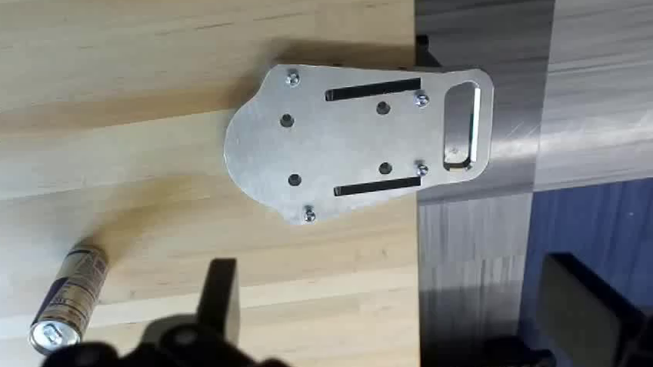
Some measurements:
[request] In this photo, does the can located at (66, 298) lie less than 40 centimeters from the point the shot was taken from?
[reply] nope
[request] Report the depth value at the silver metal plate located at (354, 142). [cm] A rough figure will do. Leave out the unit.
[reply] 60
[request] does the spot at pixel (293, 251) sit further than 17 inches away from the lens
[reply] yep
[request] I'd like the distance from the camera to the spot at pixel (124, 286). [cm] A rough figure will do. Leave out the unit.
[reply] 68
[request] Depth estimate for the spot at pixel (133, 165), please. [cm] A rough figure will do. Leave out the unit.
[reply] 61
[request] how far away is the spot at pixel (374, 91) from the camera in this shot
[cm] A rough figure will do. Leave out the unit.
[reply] 58
